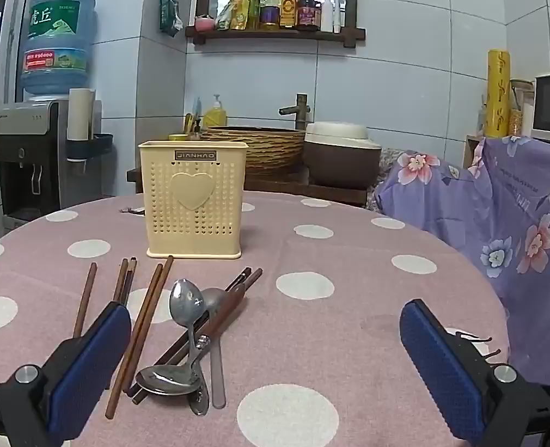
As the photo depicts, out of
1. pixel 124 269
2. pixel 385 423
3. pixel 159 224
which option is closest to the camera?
pixel 385 423

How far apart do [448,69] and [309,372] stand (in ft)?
4.627

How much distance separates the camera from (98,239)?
0.479 metres

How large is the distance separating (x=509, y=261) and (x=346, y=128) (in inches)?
24.12

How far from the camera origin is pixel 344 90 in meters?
1.296

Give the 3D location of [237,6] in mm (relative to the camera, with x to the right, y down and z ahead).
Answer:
(-151, -898, 1171)

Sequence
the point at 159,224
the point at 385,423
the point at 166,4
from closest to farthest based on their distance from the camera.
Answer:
the point at 385,423 < the point at 159,224 < the point at 166,4

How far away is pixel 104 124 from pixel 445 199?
1.175 m

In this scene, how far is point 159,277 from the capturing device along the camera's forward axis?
15.00 inches

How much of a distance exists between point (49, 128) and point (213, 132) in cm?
53.4

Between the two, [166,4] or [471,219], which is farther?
[166,4]

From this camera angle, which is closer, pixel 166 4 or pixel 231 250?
pixel 231 250

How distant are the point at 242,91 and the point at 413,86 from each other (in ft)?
2.415

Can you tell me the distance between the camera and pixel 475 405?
6.0 centimetres

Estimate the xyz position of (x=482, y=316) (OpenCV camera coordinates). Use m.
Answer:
(0.242, 0.111, 0.327)

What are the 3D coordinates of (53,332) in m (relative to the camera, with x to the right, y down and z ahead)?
(-0.209, 0.107, 0.256)

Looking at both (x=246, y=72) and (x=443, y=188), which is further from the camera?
(x=246, y=72)

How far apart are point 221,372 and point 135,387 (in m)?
0.070

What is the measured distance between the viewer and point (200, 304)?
0.310 metres

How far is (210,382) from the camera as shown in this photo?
235 millimetres

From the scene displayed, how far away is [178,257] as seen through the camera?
0.444 meters

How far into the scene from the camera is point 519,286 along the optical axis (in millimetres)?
678

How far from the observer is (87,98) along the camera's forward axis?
2.821ft
